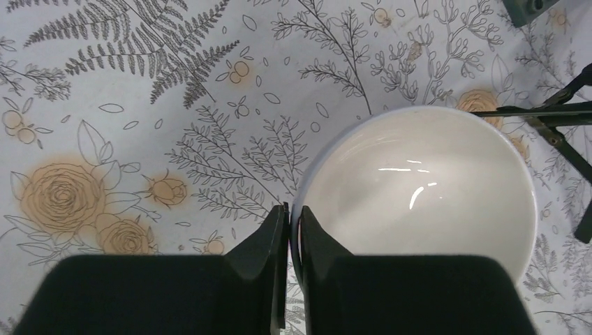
**The spot at x=100, y=83 or the spot at x=518, y=144, which one's closer? Return JSON.**
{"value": "spot at x=100, y=83"}

**The spot at x=577, y=257 or the spot at x=163, y=133, which one's closer? Return JSON.**
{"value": "spot at x=163, y=133"}

**The spot at x=570, y=139 or the spot at x=95, y=172, which one's closer? Return JSON.**
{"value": "spot at x=95, y=172"}

**Depth of the upright white bowl at x=426, y=195 from the viewer (cm)? Return JSON.**
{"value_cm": 17.4}

**the depth at the spot at x=264, y=82 (cm)? Return JSON.**
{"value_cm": 18.0}

